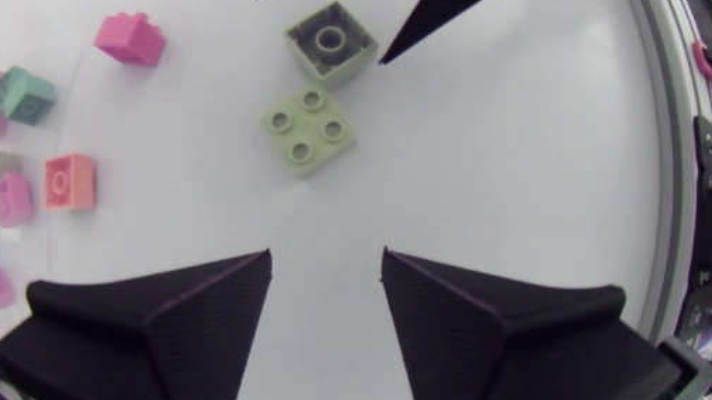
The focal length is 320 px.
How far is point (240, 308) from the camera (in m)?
0.081
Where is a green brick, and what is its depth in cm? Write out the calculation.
Pixel: (305, 125)
Edges: (278, 149), (339, 109)
Size in the image = sqrt((339 - 278)^2 + (149 - 109)^2) = 73 px
True size ≈ 3.1 cm
Depth = focal length * true size / size in the image = 320 * 3.1 / 73 = 13.6 cm
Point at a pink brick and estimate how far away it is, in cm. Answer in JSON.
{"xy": [131, 38], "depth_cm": 13.4}
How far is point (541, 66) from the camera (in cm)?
14.9
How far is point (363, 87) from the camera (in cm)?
15.4
